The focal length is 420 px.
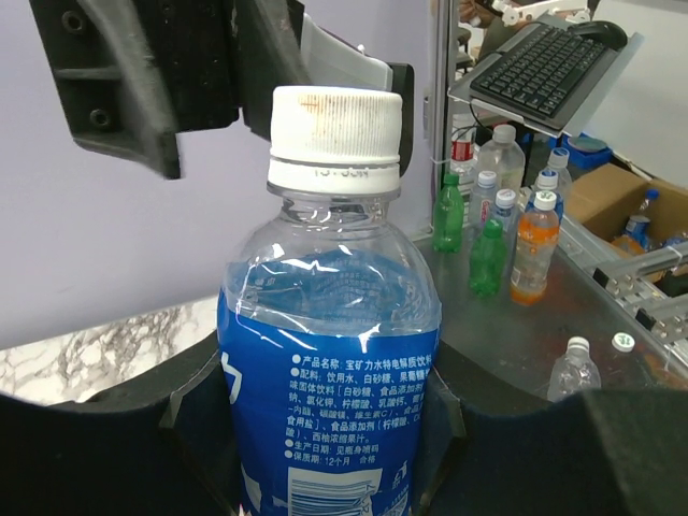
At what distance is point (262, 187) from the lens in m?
0.814

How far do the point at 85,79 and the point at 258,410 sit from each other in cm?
12.3

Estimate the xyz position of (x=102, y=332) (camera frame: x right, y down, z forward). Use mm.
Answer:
(-490, 139, 835)

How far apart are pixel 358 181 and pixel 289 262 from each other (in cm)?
2.3

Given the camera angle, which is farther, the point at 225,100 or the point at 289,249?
the point at 225,100

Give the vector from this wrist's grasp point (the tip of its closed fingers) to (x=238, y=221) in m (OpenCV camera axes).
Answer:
(-0.213, -0.101, 0.696)

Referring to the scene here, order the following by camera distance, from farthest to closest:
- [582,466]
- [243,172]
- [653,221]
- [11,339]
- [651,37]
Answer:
[651,37], [653,221], [11,339], [243,172], [582,466]

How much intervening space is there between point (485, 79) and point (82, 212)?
714 millimetres

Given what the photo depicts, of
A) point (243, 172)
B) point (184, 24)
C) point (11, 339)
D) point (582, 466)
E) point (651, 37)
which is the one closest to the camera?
point (582, 466)

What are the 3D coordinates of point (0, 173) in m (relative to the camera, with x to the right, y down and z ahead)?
(-0.555, -0.143, 0.666)

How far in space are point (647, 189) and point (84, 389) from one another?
5.114ft

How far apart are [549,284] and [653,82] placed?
191.6 cm

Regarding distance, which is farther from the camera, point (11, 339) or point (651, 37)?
point (651, 37)

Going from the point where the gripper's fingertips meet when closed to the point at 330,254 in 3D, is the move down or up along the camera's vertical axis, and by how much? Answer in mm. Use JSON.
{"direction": "up", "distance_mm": 21}

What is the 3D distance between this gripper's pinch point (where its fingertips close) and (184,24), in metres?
0.122

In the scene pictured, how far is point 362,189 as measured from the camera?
0.093m

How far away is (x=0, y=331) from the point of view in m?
0.842

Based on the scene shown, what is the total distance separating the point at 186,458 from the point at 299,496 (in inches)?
1.27

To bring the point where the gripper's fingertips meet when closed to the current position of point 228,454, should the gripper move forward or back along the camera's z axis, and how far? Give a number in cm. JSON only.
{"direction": "back", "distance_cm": 4.9}

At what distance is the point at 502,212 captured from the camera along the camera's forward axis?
73.3 cm

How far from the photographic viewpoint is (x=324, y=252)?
0.309 ft

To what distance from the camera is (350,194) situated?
9.2 centimetres

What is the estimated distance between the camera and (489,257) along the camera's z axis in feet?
2.472

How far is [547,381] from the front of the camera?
2.158 feet

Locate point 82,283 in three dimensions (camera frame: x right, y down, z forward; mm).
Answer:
(-526, 40, 828)

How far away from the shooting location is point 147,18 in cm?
15.2
